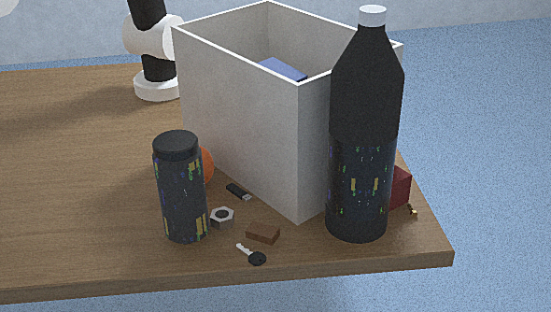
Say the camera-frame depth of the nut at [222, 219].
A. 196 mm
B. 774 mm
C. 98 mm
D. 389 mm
B. 774 mm
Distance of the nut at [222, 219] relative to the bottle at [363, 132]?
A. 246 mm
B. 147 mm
A. 246 mm
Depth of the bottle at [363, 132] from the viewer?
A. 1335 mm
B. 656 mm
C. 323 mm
B. 656 mm
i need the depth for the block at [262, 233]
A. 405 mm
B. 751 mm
B. 751 mm
